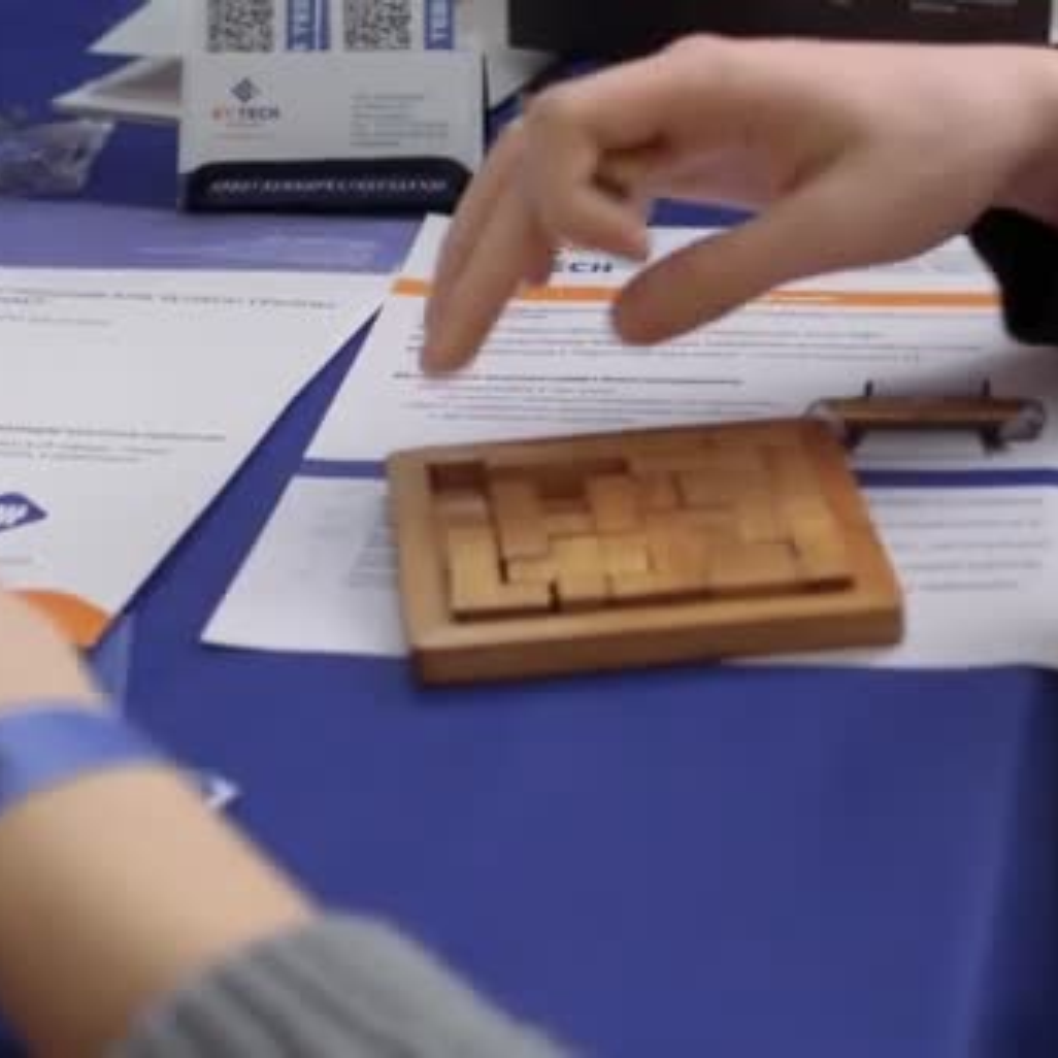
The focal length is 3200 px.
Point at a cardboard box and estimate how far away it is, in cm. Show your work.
Location: (329, 131)
Endpoints: (180, 137), (484, 125)
Size in pixels = √((484 − 180)² + (137 − 125)²) = 304 px
True size ≈ 9.6 cm
Distance from the camera = focal length × true size ÷ size in pixels = 3200 × 9.6 ÷ 304 = 101.1 cm
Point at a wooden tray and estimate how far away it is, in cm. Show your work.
Location: (635, 552)
Endpoints: (400, 558), (877, 546)
Size in pixels = √((877 − 400)² + (558 − 546)²) = 477 px
True size ≈ 11.4 cm
Distance from the camera = focal length × true size ÷ size in pixels = 3200 × 11.4 ÷ 477 = 76.5 cm
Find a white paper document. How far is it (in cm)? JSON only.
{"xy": [929, 539], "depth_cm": 79.5}
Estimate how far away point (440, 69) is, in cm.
102.0
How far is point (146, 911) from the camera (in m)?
0.604
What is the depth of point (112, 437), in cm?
85.3
